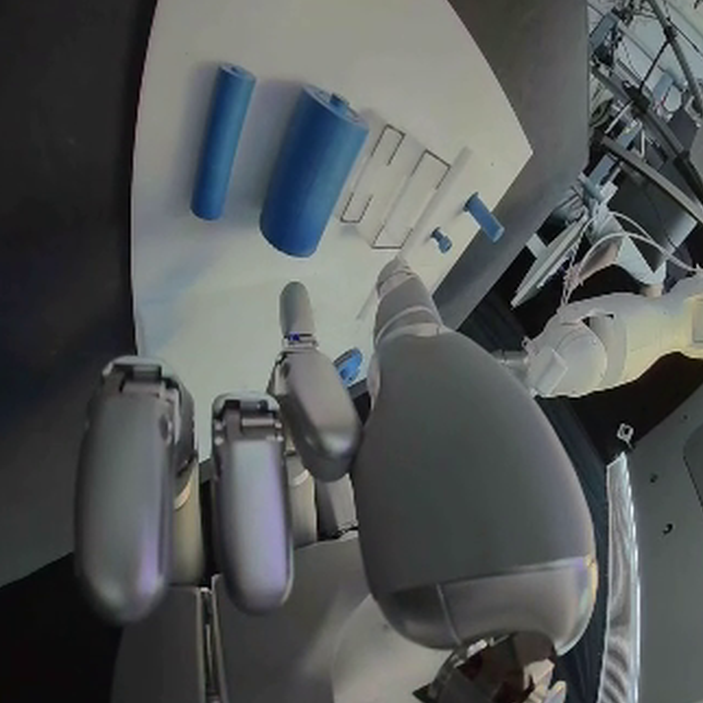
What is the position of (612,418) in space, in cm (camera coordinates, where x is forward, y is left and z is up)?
(212.4, -251.0, -49.2)

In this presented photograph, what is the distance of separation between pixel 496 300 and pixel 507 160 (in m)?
2.324

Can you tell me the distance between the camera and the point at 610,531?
1.696 m

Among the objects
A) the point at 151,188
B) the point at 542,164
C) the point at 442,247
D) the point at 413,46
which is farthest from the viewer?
the point at 542,164

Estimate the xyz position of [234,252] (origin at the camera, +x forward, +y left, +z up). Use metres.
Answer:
(0.152, 0.064, 0.044)

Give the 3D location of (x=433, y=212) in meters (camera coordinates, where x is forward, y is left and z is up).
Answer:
(0.245, -0.072, 0.099)

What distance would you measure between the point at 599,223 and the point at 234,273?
1.633 m

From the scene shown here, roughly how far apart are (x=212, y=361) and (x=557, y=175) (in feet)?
1.953

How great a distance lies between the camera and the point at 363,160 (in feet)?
0.494

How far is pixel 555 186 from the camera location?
0.465 metres

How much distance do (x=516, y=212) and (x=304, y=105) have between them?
45.3 cm

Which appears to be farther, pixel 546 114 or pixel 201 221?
pixel 546 114

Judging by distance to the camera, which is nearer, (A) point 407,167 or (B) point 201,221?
(B) point 201,221

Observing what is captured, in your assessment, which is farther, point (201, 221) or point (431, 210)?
point (431, 210)

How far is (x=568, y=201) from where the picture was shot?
122.8cm

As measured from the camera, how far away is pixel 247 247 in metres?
0.156

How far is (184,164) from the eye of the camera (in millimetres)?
102

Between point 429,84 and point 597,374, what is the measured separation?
37.4 cm

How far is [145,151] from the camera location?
0.087m

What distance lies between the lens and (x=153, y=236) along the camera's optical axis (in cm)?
11.3

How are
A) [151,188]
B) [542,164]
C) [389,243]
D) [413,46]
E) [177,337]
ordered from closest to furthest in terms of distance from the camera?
1. [151,188]
2. [413,46]
3. [177,337]
4. [389,243]
5. [542,164]

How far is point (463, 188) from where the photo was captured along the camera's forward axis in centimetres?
24.6

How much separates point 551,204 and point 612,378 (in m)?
0.357
